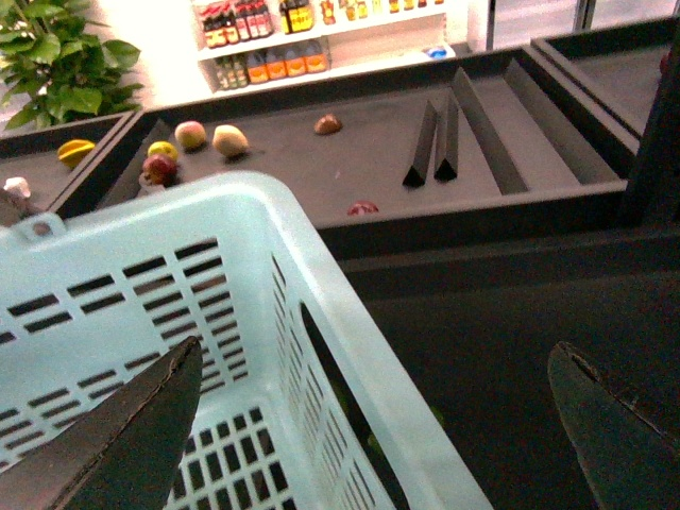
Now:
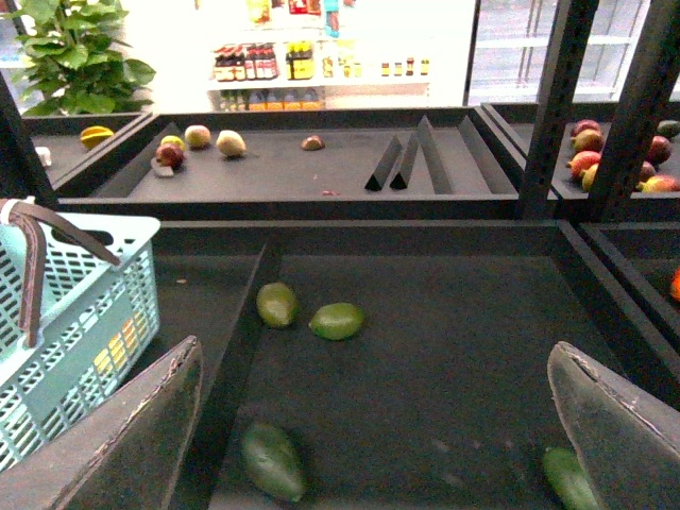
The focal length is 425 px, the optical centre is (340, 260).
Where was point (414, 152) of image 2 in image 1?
[456, 120]
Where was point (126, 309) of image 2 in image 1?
hidden
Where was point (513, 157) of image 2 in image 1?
[599, 120]
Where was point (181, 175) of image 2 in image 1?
[176, 193]
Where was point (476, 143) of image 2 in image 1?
[535, 99]
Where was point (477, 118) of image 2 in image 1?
[529, 61]
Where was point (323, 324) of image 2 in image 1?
hidden
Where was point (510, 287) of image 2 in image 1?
[639, 332]
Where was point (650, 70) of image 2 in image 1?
out of view
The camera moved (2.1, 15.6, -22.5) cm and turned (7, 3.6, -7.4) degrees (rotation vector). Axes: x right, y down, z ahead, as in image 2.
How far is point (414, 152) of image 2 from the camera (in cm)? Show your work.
In image 1: (456, 120)
Lens distortion: small
With the camera's turn undone = (456, 120) rotated by (-7, -3.6, 7.4) degrees = (438, 191)
Shift in y = 191 - 152 = 39 px
Pixels from centre = 191 - 260 = -69 px
Depth = (focal length * move down - pixels from centre * move ahead) / shift = (425 * 15.6 - (-69) * (-22.5)) / 39 = (6630 - 1552.5) / 39 = 5077.5 / 39 = 130.2 cm
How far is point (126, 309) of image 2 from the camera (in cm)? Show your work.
In image 1: hidden, so can't triangulate
Depth: about 56.6 cm
